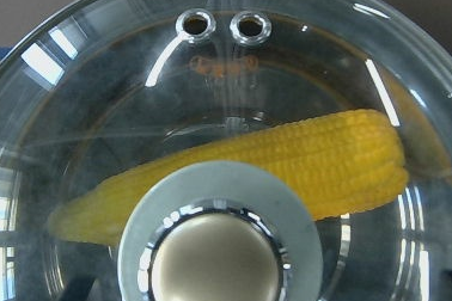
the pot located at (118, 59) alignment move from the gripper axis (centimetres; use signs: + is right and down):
-6.2, -5.9
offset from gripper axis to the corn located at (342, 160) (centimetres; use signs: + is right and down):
4.3, -1.2
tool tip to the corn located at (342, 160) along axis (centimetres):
10.1
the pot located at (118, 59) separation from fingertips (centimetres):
13.8
